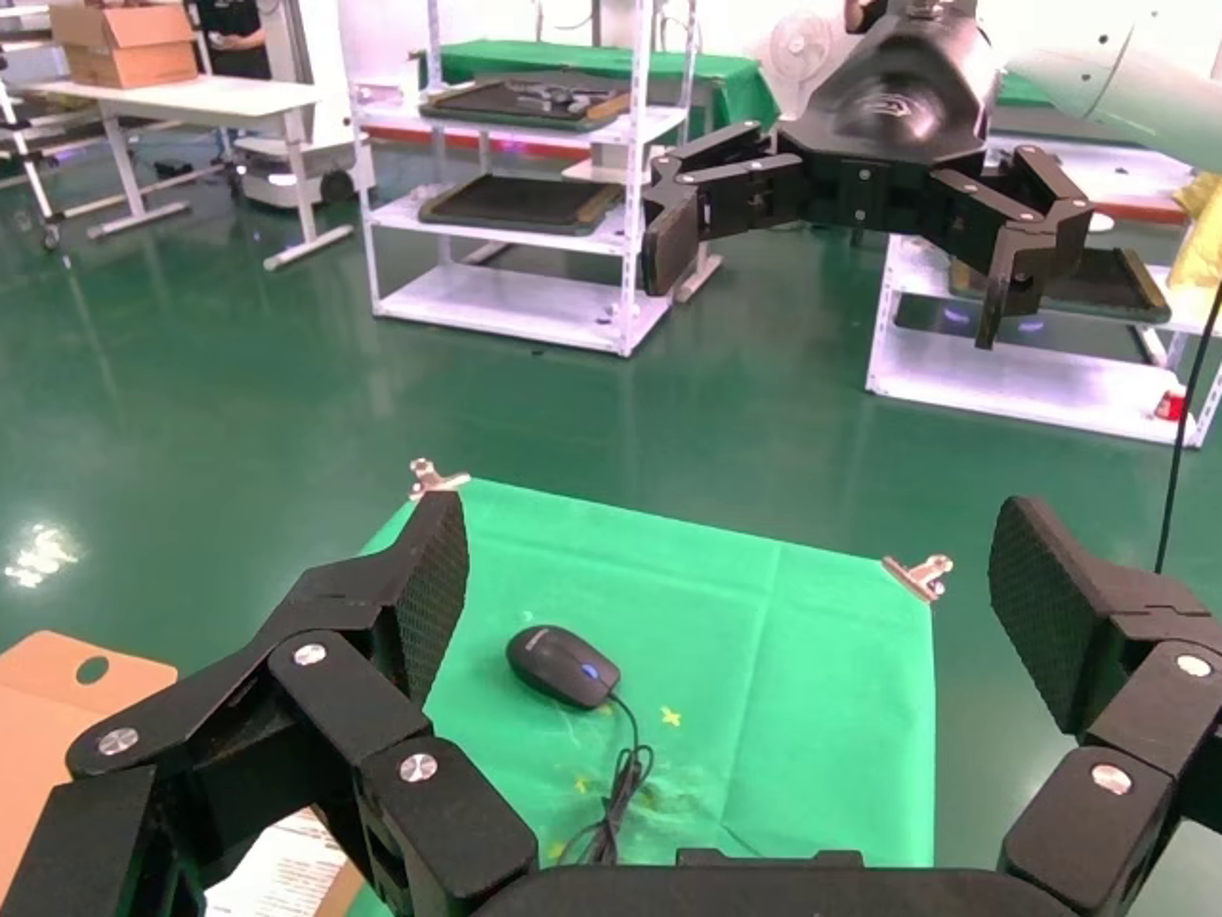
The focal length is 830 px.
How wide should I open the fingers to get around the mouse, in inches?
Answer: Side to side, the width of the mouse is about 2.1 in.
What is the true length of the mouse, not its size in pixels, in inches?
Answer: At its longest, the mouse measures roughly 3.6 in.
